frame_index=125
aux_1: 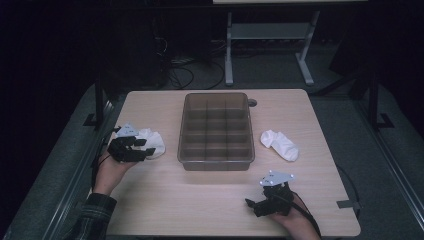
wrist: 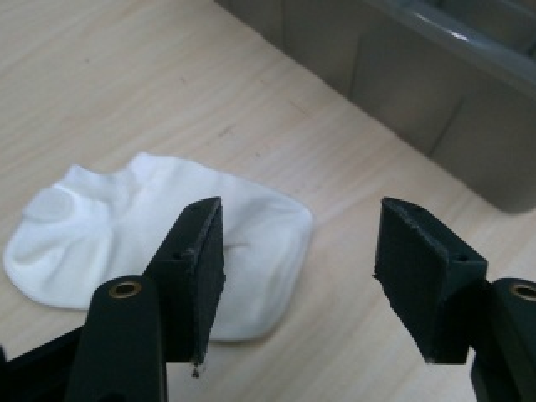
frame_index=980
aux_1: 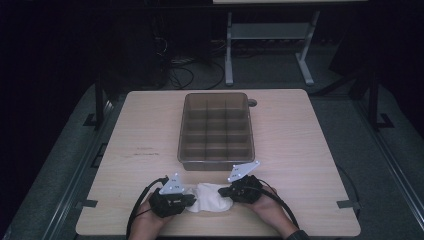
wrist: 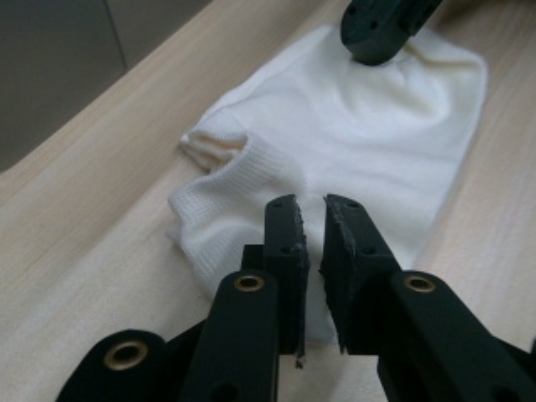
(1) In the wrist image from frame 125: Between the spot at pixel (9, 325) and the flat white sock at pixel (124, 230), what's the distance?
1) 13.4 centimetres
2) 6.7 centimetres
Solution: 2)
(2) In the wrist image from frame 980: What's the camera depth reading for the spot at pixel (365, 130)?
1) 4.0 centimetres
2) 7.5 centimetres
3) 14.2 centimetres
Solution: 3)
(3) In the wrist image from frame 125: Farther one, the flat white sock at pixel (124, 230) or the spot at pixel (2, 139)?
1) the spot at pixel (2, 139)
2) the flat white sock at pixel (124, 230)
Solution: 1)
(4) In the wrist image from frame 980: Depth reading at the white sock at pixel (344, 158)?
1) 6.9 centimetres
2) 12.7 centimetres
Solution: 2)
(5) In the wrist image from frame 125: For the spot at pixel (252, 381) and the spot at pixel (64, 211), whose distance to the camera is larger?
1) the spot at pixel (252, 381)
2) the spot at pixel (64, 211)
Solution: 2)
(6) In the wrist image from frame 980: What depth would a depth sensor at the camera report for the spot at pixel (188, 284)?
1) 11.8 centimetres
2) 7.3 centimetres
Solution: 1)
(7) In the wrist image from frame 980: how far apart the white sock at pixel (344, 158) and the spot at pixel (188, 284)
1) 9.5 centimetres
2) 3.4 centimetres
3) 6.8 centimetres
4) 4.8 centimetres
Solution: 3)
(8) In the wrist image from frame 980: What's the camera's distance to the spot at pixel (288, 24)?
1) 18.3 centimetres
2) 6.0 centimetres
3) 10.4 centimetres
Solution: 1)
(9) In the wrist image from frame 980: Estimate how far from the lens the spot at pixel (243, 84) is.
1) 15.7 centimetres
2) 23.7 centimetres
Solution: 1)
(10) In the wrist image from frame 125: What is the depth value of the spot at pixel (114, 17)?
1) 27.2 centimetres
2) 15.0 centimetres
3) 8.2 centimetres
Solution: 1)
